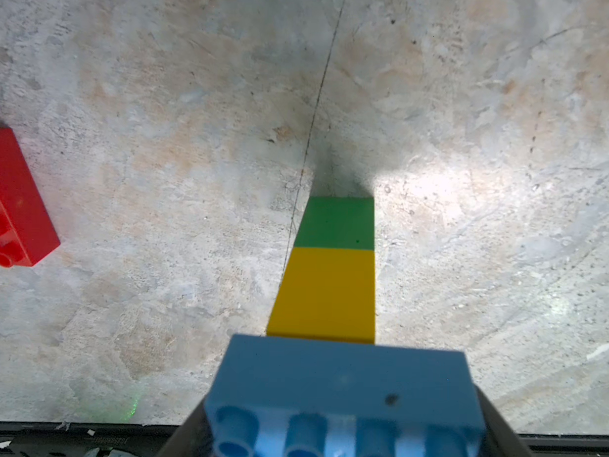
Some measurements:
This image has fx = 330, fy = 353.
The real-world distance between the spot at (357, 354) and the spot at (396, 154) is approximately 3.4 inches.
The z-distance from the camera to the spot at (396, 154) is 5.6 inches.
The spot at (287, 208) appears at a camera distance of 6.5 inches.
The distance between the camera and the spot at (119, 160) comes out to 6.7 inches.
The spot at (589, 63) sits 4.3 inches from the camera.
